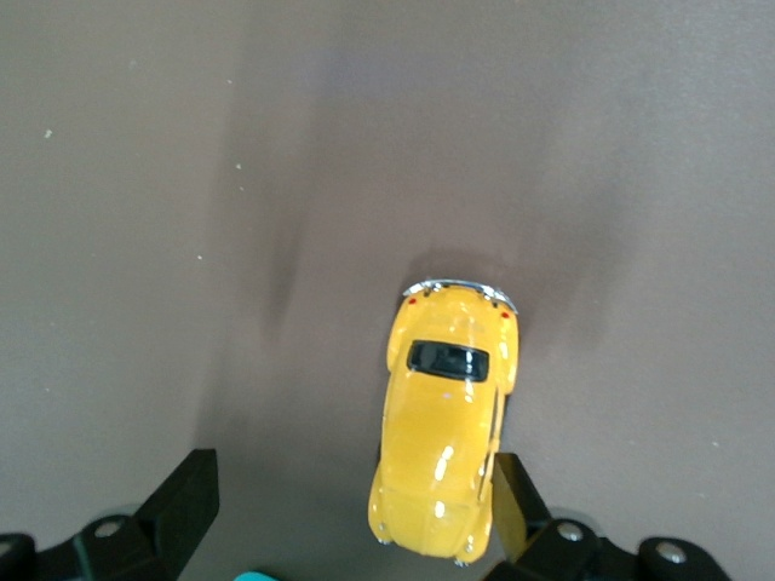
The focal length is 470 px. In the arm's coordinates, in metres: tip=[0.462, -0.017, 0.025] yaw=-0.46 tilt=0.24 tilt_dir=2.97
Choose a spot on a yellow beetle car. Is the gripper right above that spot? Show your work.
Yellow beetle car: at (453, 345)
Where the gripper would land: (381, 423)
Error right in the image: about 0.031 m
Error up in the image: about 0.043 m
Image right, in the arm's axes = (cos(yaw), sin(yaw)) = (cos(-0.46), sin(-0.46)) = (0.896, -0.444)
Image up, in the arm's axes = (-sin(yaw), cos(yaw)) = (0.444, 0.896)
Move = error right * image right + error up * image up = 0.031 * (0.896, -0.444) + 0.043 * (0.444, 0.896) = (0.047, 0.025) m
Target = tip + move = (0.462, -0.017) + (0.047, 0.025) = (0.509, 0.008) m
Distance to move = sqrt(0.047^2 + 0.025^2) = 0.053 m
Lined up (within 0.02 m)? 0.053 >= 0.02, so no
